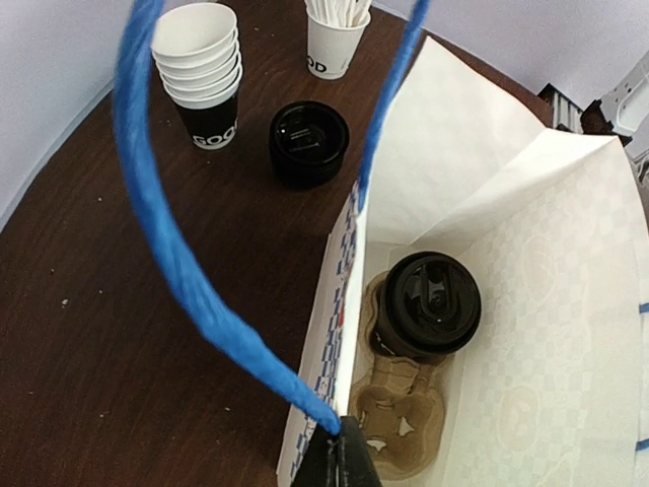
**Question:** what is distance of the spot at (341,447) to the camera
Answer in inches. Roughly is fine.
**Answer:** 3

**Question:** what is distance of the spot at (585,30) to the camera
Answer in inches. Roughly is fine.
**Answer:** 17

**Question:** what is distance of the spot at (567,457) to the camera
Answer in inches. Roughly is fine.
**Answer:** 6

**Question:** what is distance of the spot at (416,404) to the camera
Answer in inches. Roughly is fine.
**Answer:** 13

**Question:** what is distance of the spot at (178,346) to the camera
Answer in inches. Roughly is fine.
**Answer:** 13

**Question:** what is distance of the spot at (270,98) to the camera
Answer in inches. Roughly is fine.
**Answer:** 18

